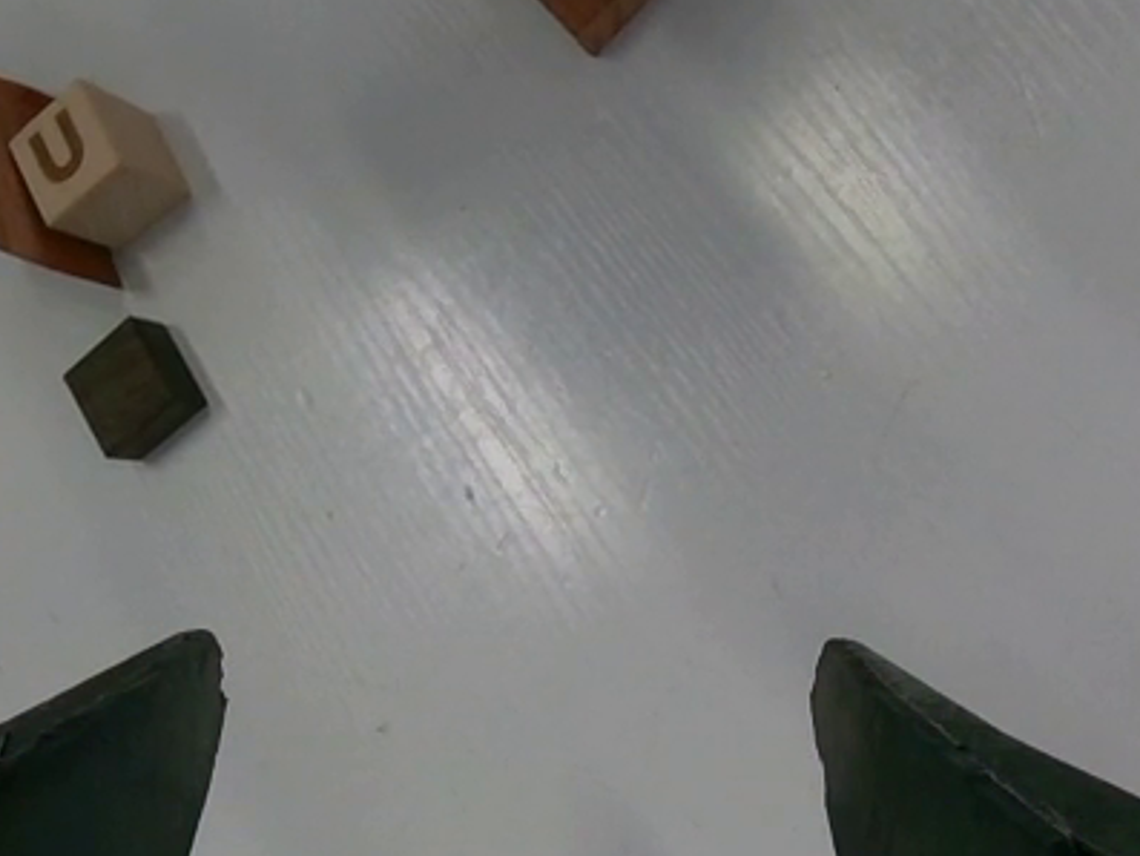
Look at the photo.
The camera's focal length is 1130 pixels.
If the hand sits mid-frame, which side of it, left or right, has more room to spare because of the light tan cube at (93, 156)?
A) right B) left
A) right
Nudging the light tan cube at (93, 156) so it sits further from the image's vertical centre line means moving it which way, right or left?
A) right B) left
B) left
